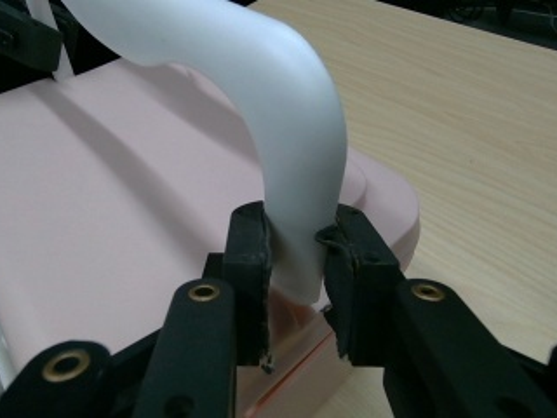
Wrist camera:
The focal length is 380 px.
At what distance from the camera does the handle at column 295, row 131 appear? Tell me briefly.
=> Around 0.078 m.
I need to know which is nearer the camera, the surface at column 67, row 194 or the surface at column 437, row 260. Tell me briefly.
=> the surface at column 67, row 194
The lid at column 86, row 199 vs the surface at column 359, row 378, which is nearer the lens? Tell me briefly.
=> The lid at column 86, row 199 is the nearer one.
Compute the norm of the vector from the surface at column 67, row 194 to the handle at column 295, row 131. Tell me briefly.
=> About 0.129 m.
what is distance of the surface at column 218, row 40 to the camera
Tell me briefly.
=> Around 0.076 m.
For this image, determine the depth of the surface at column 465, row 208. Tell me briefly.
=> Maybe 0.329 m.
